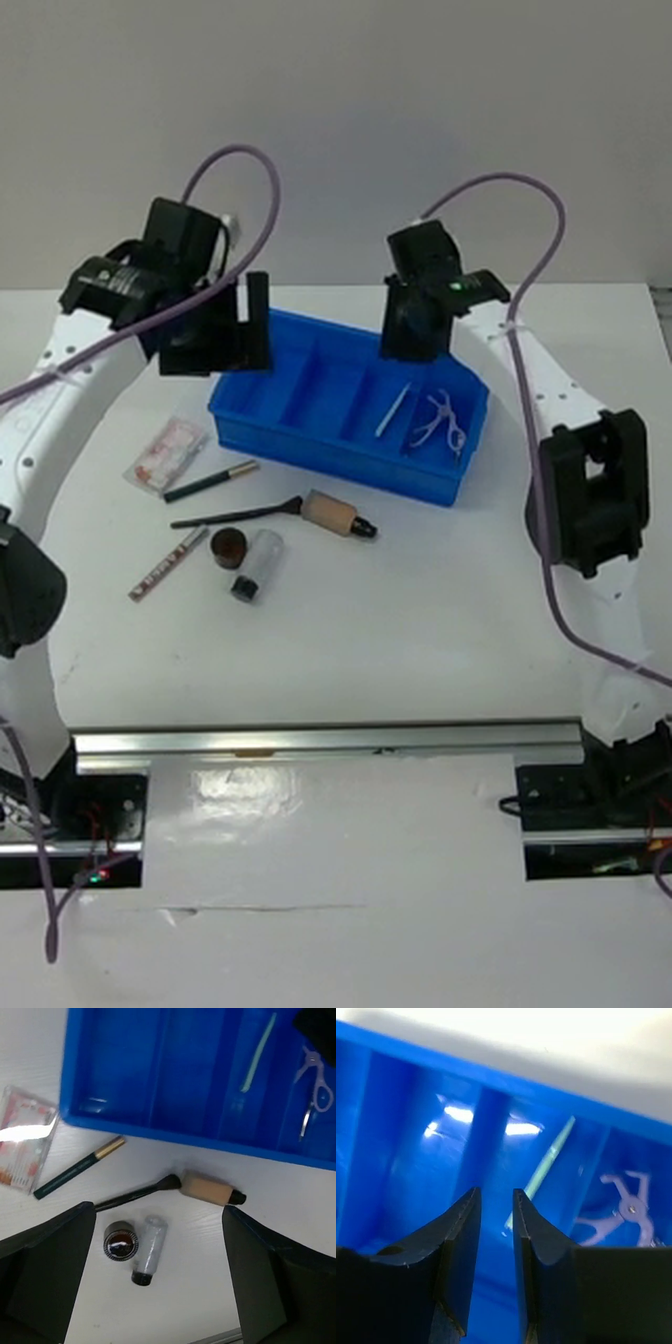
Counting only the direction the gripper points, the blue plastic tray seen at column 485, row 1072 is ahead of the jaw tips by 5.8 cm.
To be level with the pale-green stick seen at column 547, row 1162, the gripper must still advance 6.9 cm.
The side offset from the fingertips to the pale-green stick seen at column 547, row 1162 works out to 3.7 cm to the right.
